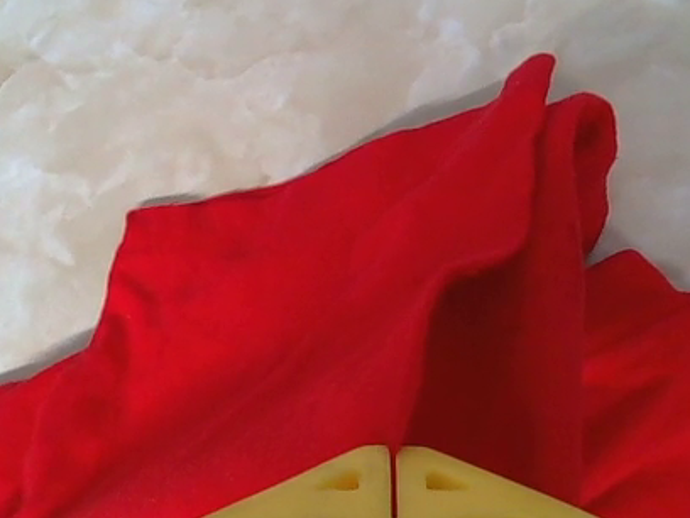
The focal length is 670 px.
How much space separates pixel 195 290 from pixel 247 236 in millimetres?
26

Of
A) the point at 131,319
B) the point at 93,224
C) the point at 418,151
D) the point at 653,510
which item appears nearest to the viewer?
the point at 653,510

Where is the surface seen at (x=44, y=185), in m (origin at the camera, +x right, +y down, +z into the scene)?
(-0.120, -0.030, 0.272)

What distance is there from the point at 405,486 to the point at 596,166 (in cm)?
13.9

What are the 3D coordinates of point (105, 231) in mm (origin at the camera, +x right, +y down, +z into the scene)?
(-90, -11, 257)

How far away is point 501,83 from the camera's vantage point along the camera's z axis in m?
0.211

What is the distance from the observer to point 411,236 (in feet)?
0.661

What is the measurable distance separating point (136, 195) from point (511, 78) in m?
0.145

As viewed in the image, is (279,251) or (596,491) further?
(279,251)

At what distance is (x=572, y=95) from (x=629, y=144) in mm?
24

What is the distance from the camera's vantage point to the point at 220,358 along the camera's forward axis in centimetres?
22.6

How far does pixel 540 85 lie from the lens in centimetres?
19.2

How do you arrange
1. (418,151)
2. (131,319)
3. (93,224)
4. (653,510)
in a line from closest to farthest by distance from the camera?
(653,510)
(418,151)
(131,319)
(93,224)

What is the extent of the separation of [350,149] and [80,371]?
121 millimetres

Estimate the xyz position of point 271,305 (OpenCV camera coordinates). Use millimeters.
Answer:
(-24, 15, 223)

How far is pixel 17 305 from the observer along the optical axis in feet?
0.873

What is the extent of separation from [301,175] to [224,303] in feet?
0.168

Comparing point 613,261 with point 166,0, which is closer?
point 613,261

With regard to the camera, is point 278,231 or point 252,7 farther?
point 252,7

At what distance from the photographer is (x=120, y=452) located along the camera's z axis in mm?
228

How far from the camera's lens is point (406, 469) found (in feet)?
0.273

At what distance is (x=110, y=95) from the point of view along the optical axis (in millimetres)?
268

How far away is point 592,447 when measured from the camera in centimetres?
17.7
